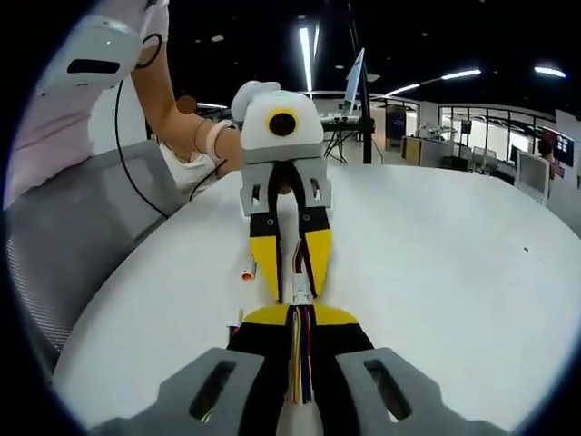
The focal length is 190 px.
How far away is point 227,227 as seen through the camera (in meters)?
0.260

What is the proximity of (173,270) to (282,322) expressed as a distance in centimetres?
16.0

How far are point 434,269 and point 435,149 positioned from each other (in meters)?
5.444

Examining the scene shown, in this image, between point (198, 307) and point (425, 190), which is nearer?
point (198, 307)

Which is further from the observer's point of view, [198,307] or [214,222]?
[214,222]

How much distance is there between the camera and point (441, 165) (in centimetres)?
397.2

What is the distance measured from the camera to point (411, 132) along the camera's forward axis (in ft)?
16.652

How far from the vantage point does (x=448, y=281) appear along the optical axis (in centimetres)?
13.5

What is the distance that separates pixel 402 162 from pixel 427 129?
155.7 cm

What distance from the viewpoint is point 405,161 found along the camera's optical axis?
4490 mm

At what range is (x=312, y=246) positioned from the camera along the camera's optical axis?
14.1 centimetres

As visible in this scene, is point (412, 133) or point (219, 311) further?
point (412, 133)

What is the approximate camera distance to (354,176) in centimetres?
46.3

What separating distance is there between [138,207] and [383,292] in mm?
379

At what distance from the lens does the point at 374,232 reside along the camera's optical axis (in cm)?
22.4

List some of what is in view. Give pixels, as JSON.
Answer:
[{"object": "thin coloured wires", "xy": [300, 368]}]

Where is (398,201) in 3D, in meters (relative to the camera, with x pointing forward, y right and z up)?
(0.310, 0.183, 0.036)

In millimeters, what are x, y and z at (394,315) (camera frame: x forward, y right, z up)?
(118, 73, -71)
